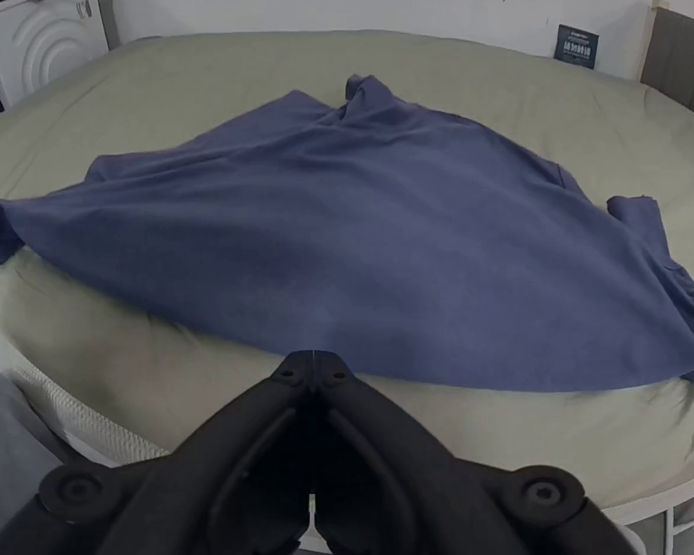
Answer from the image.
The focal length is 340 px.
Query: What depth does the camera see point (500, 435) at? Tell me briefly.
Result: Roughly 17.8 cm.
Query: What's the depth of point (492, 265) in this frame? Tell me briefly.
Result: It's roughly 24.4 cm from the lens.
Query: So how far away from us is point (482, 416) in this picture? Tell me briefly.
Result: Somewhere near 18.6 cm.
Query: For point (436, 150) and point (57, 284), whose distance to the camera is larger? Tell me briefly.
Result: Point (436, 150) is the farther one.
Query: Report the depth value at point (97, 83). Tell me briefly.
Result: Maybe 55.7 cm.
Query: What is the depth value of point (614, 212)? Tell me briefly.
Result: Looks like 27.8 cm.
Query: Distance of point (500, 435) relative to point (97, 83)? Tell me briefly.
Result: It's about 95.2 cm.
